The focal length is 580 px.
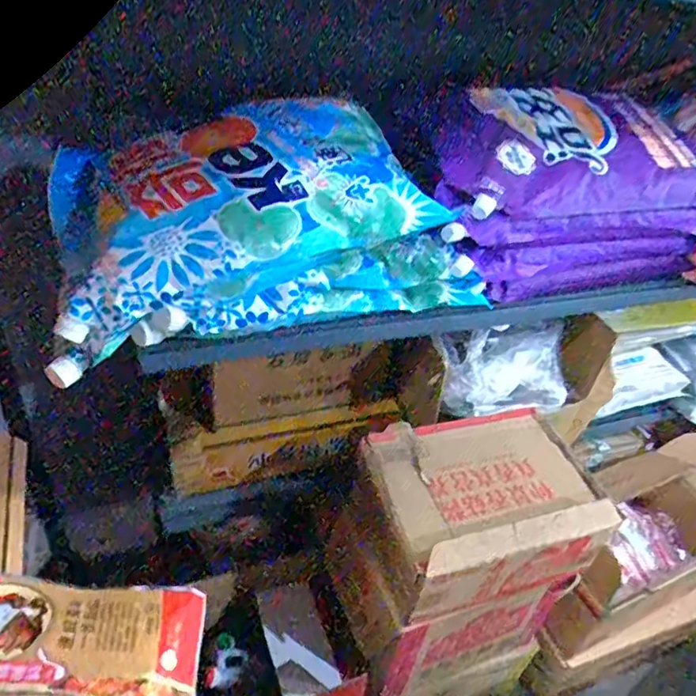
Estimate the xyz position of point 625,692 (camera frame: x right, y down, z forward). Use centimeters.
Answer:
(58.7, 72.9, 122.8)

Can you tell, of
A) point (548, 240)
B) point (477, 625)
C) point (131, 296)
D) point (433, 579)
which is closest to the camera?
point (131, 296)

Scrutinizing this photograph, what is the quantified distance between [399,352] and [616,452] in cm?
75.1

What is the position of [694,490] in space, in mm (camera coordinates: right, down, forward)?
(771, 318, 1293)

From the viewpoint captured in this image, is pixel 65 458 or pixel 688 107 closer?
pixel 688 107

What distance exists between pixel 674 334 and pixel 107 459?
3.834ft

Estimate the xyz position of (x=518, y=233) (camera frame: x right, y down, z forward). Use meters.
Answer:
(0.249, -0.167, 0.847)

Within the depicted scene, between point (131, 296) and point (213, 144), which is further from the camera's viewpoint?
point (213, 144)

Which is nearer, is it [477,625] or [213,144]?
[213,144]

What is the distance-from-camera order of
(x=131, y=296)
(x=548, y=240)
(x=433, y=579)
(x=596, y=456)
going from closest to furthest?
(x=131, y=296)
(x=433, y=579)
(x=548, y=240)
(x=596, y=456)

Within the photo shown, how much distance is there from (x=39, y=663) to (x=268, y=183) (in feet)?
1.875

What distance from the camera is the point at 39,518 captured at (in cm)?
101.5

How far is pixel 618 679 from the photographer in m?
1.224

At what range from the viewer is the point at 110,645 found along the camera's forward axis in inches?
13.01

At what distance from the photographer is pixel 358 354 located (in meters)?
0.932

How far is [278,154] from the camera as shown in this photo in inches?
30.47

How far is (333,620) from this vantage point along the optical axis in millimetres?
986

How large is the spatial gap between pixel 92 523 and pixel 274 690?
0.427 metres

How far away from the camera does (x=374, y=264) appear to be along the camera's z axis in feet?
2.680

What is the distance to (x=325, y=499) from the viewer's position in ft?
3.077

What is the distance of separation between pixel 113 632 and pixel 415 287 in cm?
62.5

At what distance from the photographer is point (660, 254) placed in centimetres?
98.6

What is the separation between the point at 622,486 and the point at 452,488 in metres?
0.633
